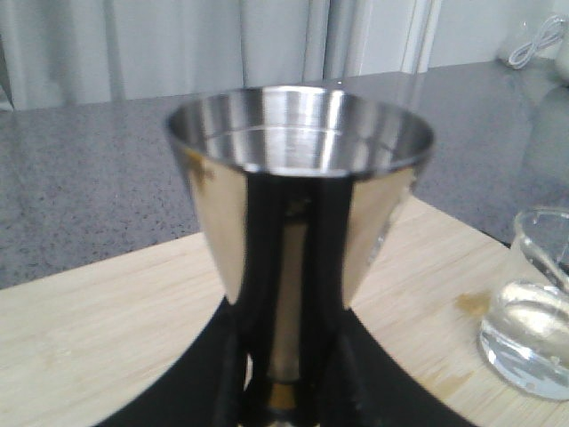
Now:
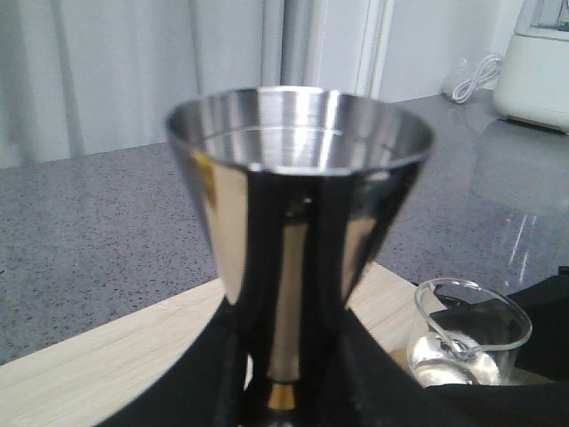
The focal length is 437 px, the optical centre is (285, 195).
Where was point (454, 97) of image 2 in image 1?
[511, 62]
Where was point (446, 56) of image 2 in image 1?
[504, 18]
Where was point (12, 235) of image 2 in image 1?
[53, 166]
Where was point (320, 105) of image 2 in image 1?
moved
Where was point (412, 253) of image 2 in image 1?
[474, 206]
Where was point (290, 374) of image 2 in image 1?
moved
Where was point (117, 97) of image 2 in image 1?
[159, 41]
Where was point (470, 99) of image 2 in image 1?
[528, 64]
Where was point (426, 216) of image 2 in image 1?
[487, 172]
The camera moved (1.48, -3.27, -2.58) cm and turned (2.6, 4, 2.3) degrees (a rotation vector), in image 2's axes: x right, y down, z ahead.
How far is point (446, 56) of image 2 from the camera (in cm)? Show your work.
Match in image 1: (504, 18)
Lens distortion: small
Without the rotation = (504, 18) rotated by (-2.6, -4, -2.3) degrees = (457, 38)
Disparity in y = 38 - 56 = -18 px
Pixels from centre = 38 - 195 = -157 px
Depth = (focal length * move down - pixels from centre * move ahead) / disparity = (437 * (-3.27) - (-157) * (-2.58)) / (-18) = (-1428.99 - 405.06) / (-18) = -1834.05 / (-18) = 101.9 cm
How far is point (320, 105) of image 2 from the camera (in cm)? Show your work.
Match in image 1: it moved, so can't triangulate
Depth: about 10.0 cm
